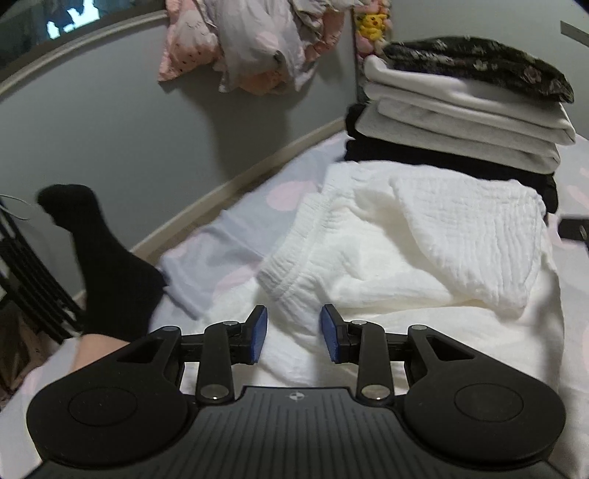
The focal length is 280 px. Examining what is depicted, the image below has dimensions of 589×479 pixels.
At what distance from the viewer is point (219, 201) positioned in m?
1.254

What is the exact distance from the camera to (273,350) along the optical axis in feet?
0.511

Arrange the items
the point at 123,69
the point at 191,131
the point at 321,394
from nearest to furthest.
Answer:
the point at 321,394 → the point at 123,69 → the point at 191,131

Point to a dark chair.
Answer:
(26, 273)

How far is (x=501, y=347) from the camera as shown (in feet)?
0.399

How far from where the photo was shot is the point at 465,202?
175 mm

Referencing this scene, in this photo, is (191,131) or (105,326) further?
(191,131)

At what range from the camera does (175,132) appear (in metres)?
0.947

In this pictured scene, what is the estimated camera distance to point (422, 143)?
11.66 inches

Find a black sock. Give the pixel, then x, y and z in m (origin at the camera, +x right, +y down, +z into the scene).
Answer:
[107,258], at (-0.205, 0.013, 0.245)

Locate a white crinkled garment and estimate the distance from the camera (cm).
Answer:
[405,251], 18.2 cm

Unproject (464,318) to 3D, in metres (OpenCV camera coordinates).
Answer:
(0.099, 0.042, 0.136)

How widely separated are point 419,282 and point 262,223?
0.215m

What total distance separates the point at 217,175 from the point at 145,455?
1268 mm

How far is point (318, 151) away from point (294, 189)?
11.7cm

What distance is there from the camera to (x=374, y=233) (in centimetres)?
20.0

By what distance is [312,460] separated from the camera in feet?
0.132

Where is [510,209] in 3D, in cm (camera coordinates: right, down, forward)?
(16.0, -2.7, 15.8)

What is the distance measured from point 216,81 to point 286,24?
37.8 centimetres

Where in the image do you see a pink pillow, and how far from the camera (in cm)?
(250,44), 67.4 cm

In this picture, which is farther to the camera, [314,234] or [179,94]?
[179,94]
